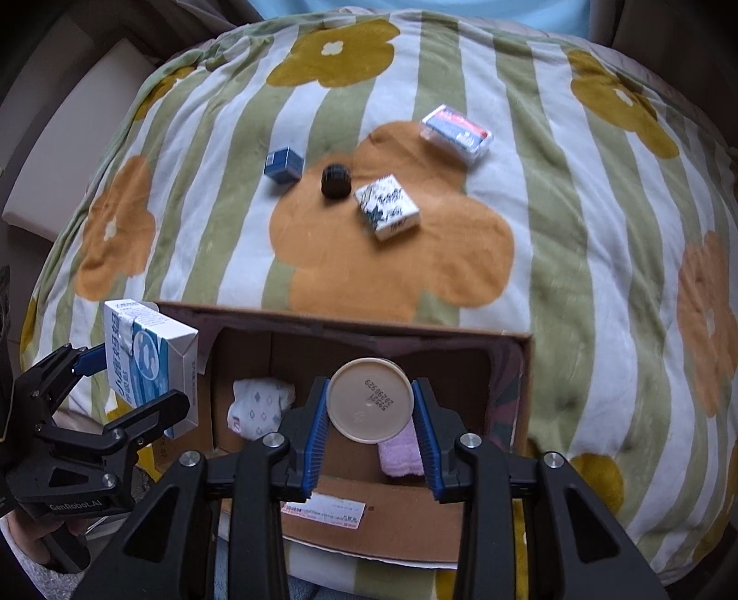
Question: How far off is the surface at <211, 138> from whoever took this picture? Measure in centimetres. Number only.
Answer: 33.6

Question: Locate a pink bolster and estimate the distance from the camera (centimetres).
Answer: No pink bolster visible.

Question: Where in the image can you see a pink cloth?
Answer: <401, 453>

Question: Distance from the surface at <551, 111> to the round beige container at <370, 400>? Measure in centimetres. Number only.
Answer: 44.0

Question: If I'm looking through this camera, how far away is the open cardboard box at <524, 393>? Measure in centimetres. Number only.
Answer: 13.9

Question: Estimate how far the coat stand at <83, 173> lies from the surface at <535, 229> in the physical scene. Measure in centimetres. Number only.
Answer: Not in the image.

